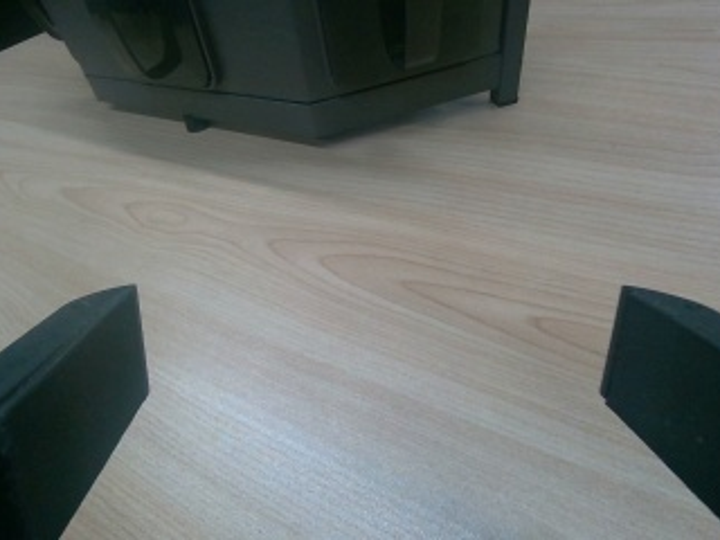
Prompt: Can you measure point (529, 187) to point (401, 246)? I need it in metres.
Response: Roughly 0.073 m

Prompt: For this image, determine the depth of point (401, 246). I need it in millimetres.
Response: Roughly 222 mm

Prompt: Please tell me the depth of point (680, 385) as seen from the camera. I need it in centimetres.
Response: Roughly 7.9 cm

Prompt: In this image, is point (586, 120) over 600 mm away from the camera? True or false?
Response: False

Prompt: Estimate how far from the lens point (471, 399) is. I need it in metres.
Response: Roughly 0.164 m

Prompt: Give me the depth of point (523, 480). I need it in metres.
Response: Roughly 0.143 m

